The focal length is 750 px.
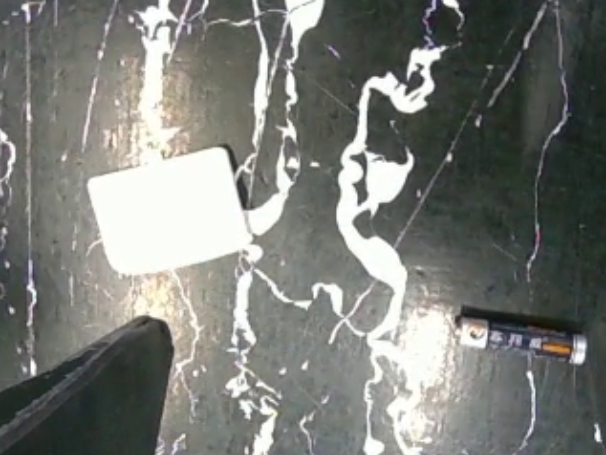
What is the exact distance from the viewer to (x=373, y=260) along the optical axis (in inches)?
9.91

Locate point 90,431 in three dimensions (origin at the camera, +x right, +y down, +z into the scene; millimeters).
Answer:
(-30, 30, 112)

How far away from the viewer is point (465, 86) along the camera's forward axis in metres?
0.23

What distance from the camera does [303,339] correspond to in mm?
263

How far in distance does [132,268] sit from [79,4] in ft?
0.29

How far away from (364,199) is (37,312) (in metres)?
0.12

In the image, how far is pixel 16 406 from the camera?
0.335 ft

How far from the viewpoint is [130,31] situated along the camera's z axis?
9.76 inches

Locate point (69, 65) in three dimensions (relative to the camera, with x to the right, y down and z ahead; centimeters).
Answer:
(-7.5, -5.2, 25.4)

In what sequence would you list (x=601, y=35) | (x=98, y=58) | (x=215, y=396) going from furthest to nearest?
(x=215, y=396), (x=98, y=58), (x=601, y=35)

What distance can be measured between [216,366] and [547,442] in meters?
0.12

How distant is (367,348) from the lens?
0.26 m

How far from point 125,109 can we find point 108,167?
2.0 cm

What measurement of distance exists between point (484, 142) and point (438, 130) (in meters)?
0.01

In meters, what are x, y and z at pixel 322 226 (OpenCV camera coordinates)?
(0.007, 0.000, 0.252)

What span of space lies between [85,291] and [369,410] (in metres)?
0.11

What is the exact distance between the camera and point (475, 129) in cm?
23.6

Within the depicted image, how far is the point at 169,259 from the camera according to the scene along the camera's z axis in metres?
0.26

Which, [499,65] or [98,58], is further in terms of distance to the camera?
[98,58]

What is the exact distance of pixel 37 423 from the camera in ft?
0.32

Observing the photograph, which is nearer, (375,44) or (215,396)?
(375,44)

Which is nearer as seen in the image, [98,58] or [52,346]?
[98,58]

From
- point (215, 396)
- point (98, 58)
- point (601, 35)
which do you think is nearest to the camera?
point (601, 35)
